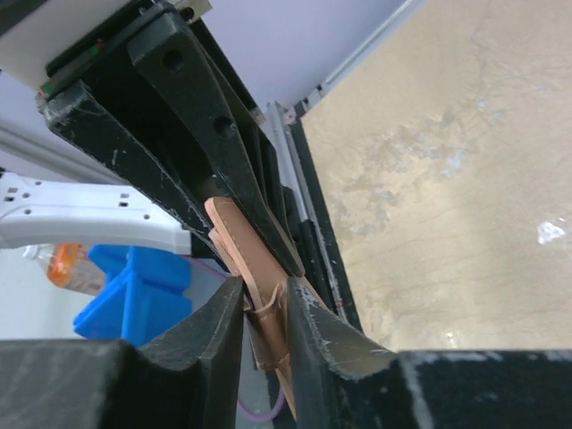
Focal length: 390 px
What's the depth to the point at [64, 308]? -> About 2.39 m.
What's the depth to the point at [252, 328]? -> About 0.14 m.
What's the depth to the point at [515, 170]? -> About 0.33 m.
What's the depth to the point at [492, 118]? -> About 0.36 m.
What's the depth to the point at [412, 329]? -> About 0.35 m.
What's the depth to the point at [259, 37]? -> About 0.57 m.
